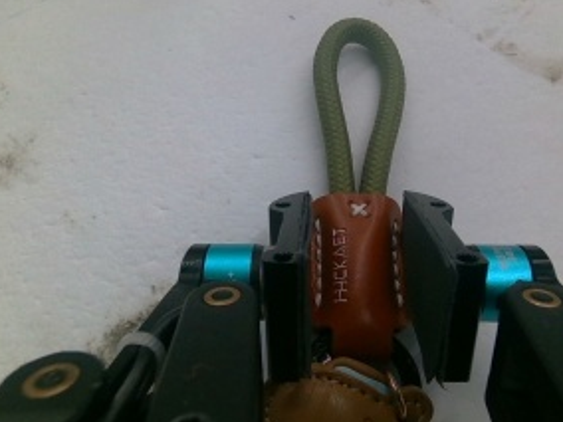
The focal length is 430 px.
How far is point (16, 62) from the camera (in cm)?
14.5
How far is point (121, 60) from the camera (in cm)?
14.5
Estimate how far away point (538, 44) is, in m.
0.14
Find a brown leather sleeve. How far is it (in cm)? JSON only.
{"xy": [355, 260], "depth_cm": 9.2}
